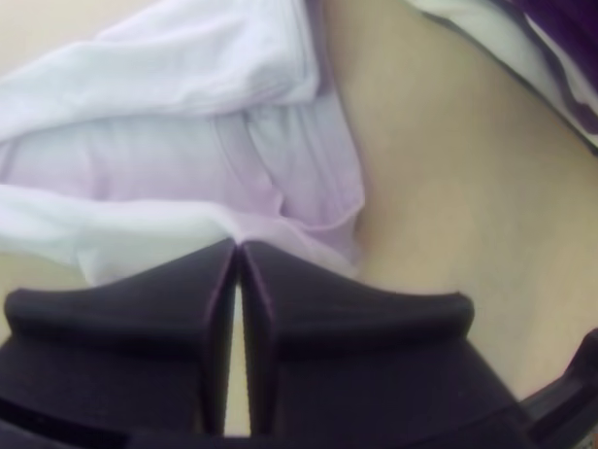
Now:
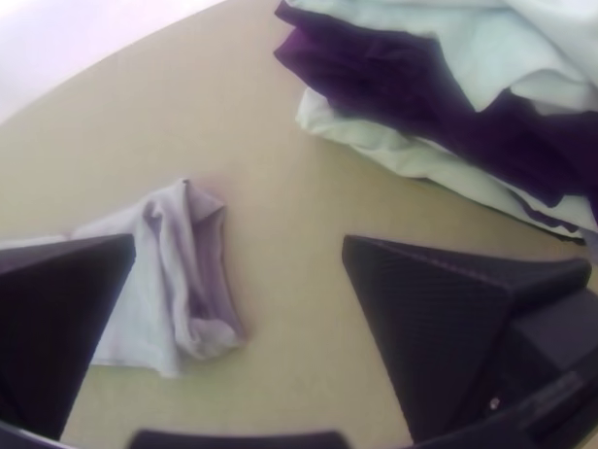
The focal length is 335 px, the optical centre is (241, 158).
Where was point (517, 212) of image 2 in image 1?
[554, 96]
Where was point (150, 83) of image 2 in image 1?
out of view
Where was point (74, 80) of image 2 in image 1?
out of view
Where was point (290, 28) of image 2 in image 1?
out of view
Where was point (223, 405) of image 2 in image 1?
hidden
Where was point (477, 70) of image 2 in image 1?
out of view
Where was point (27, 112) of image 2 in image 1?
out of view
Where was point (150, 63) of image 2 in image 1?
out of view
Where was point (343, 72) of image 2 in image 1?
out of view
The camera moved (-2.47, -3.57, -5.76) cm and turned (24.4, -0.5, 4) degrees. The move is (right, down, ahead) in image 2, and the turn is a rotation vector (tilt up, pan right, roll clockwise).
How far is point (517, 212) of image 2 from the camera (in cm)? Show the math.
Match in image 1: (554, 96)
Lens distortion: too large to triangulate
Depth ≈ 20.4 cm
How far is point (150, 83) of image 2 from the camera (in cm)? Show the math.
Match in image 1: out of view, so can't triangulate
Depth ≈ 42.1 cm
